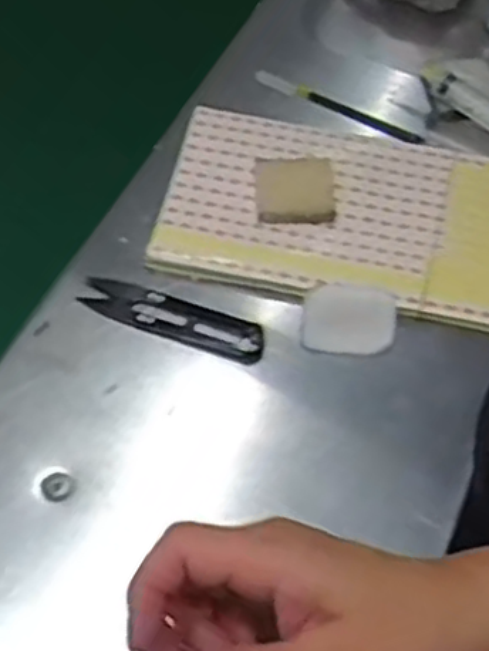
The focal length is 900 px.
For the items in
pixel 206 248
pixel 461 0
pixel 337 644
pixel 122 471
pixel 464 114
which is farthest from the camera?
pixel 461 0

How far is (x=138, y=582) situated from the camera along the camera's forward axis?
12.97 inches

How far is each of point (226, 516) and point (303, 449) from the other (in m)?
0.05

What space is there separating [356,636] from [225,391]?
162mm

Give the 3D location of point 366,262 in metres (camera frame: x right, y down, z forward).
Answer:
(0.067, -0.035, 0.497)

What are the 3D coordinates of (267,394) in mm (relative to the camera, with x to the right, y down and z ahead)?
(12, 35, 455)

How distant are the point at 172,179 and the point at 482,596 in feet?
0.96

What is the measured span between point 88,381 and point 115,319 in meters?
0.04

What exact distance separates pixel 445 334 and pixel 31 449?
22.5 centimetres

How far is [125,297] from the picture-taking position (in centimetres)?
48.3

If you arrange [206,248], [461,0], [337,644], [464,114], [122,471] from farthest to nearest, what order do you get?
[461,0] > [464,114] > [206,248] > [122,471] > [337,644]

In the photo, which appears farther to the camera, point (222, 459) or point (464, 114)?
point (464, 114)

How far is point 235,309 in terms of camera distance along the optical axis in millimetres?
479

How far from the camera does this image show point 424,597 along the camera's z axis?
338 mm

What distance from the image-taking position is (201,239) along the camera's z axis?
497mm

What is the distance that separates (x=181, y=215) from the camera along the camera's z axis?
1.663ft

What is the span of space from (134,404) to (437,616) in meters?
0.18

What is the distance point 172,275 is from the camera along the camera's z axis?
0.49 metres

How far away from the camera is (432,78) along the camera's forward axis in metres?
0.58

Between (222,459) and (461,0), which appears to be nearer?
(222,459)

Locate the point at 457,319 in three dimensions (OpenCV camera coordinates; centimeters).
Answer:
(11.4, -0.4, 48.5)

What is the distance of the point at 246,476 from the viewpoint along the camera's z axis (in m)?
0.43

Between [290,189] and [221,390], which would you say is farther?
[290,189]
